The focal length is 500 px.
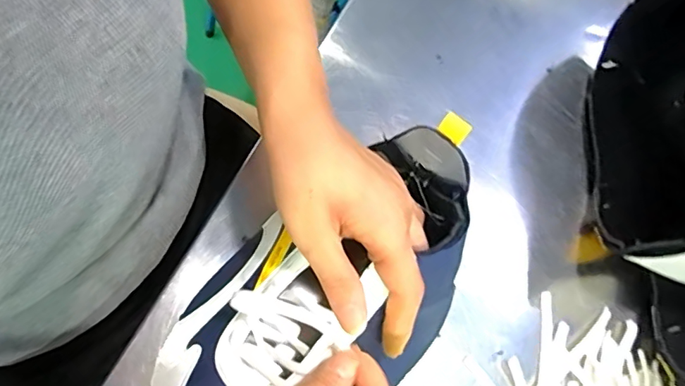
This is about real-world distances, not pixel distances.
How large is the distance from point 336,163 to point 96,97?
12.6 cm

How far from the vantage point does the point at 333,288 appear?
0.267 m

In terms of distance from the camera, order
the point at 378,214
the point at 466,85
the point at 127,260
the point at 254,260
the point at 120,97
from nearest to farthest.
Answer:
1. the point at 120,97
2. the point at 378,214
3. the point at 254,260
4. the point at 127,260
5. the point at 466,85

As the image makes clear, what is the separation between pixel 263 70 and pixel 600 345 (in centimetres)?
30.3

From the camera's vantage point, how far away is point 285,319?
0.287 m

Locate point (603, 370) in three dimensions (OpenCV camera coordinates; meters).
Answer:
(0.175, 0.124, 0.374)

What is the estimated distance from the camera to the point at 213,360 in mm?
285

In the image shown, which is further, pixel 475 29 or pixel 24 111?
pixel 475 29

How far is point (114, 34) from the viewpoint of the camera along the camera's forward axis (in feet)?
0.679

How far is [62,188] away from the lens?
0.210m

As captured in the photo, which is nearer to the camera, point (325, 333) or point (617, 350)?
point (325, 333)

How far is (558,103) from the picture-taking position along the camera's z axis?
467 millimetres

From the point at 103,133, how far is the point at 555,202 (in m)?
0.345

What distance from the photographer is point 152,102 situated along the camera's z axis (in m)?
0.240

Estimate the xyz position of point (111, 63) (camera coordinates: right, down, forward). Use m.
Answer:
(-0.103, -0.058, 0.210)

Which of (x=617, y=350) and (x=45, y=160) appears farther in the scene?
(x=617, y=350)

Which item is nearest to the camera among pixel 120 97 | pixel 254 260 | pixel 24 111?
pixel 24 111

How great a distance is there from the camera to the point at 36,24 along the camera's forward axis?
180 millimetres

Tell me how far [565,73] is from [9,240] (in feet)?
1.512

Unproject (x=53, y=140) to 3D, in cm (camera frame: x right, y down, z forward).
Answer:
(-12.6, -2.3, 19.9)

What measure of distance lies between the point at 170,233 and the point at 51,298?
0.352ft

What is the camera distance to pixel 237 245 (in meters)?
0.360

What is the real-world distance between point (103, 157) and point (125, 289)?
0.194m
